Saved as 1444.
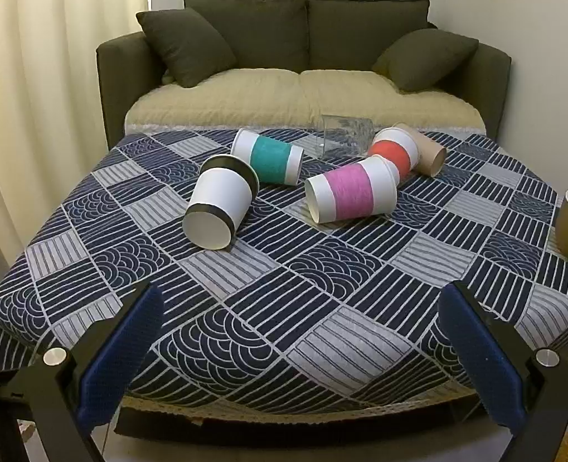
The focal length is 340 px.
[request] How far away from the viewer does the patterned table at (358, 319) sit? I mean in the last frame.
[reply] I'd say 28.7 cm.
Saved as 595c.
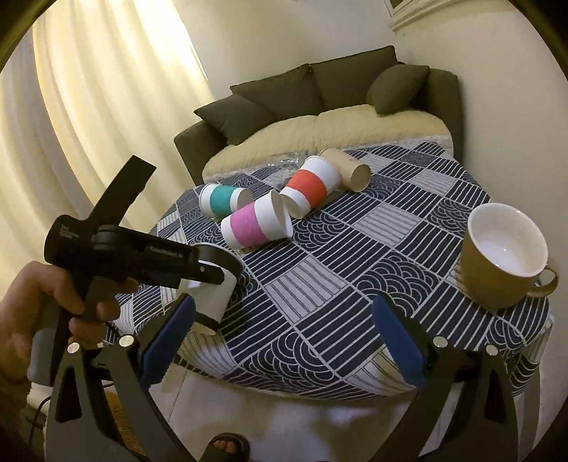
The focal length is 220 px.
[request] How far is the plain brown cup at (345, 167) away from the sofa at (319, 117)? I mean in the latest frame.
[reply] Somewhere around 88.1 cm.
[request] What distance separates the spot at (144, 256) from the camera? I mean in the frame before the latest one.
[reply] I'd estimate 35.3 cm.
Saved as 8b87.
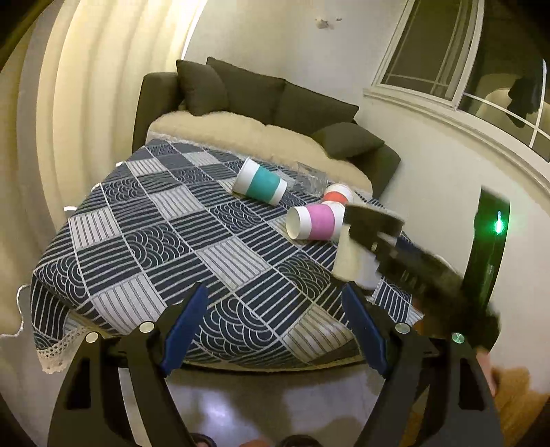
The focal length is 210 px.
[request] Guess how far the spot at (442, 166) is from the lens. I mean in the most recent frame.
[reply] The camera is 71.3 cm from the spot at (442, 166).
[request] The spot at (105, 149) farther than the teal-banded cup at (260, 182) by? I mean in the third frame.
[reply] My estimate is 36.8 cm.
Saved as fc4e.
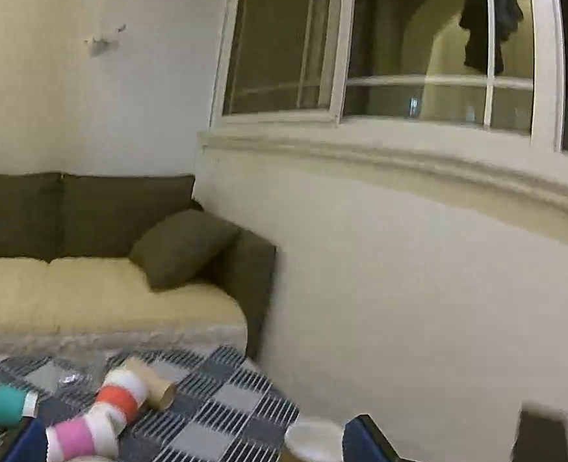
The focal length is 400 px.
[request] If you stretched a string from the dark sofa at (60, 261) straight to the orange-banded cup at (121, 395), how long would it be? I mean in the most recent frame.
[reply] I'd say 99.3 cm.
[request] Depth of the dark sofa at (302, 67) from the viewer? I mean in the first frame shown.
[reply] Maybe 135.5 cm.
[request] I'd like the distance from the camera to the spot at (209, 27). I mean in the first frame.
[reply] Roughly 112.3 cm.
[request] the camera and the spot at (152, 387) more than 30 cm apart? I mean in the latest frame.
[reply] yes
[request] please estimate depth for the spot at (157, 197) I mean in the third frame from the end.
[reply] Roughly 104.8 cm from the viewpoint.
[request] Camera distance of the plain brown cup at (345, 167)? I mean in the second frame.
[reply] Its depth is about 33.5 cm.
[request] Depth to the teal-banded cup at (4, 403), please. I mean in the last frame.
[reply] Roughly 40.8 cm from the viewpoint.
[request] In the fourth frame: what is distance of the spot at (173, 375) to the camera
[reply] Roughly 69.7 cm.
